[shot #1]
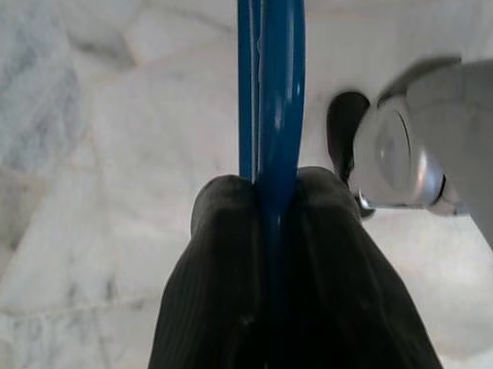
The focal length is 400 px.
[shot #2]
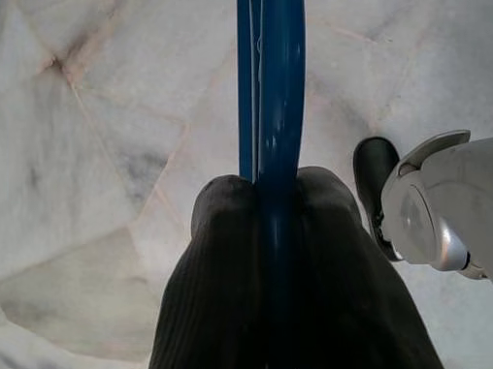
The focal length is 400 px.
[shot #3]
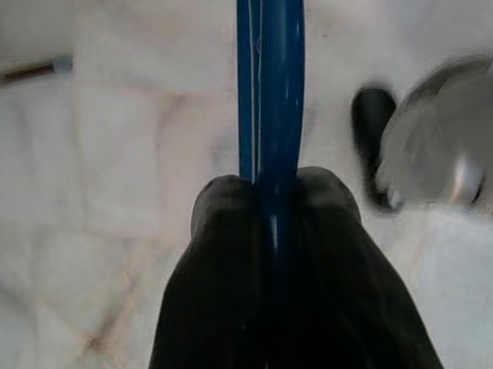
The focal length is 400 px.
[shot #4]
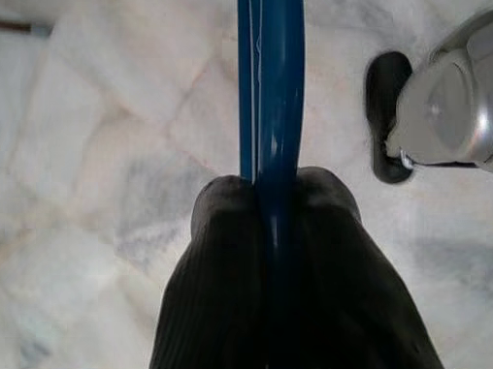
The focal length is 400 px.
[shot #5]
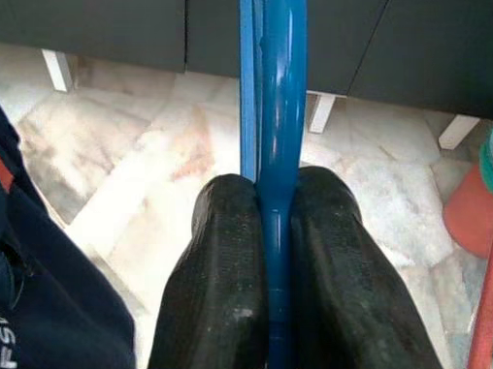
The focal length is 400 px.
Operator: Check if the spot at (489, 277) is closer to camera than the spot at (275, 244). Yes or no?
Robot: No
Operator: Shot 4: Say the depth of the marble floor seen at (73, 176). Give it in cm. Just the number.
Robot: 73.1
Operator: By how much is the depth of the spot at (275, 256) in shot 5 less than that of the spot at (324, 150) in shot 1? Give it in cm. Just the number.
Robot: 53.2
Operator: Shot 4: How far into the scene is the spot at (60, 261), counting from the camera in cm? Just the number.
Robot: 78.3
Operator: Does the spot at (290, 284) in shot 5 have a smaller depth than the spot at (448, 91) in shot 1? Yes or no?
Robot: Yes
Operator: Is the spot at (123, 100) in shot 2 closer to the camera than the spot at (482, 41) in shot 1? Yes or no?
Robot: No
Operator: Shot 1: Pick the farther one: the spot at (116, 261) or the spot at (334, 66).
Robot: spot at (116, 261)
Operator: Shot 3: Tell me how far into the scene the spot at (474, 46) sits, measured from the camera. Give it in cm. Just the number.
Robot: 55.1
